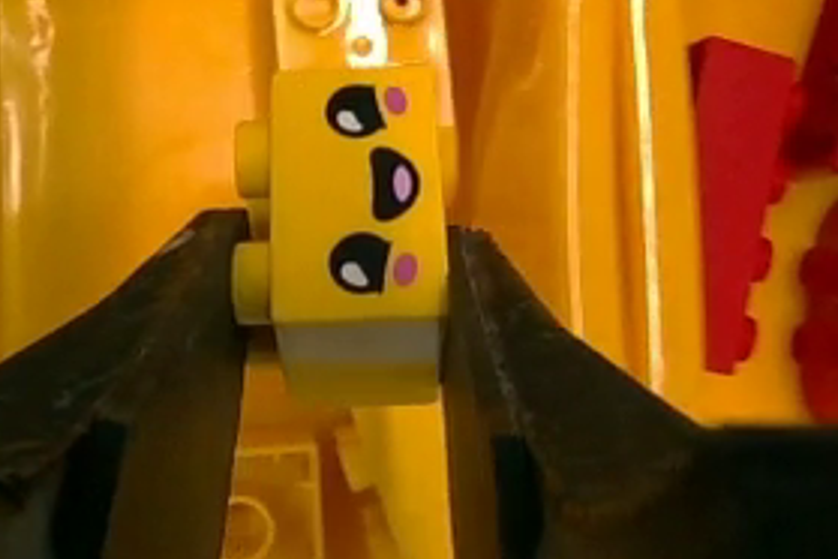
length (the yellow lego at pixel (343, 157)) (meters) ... 0.039
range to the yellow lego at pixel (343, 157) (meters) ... 0.131
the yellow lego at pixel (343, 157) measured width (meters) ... 0.019
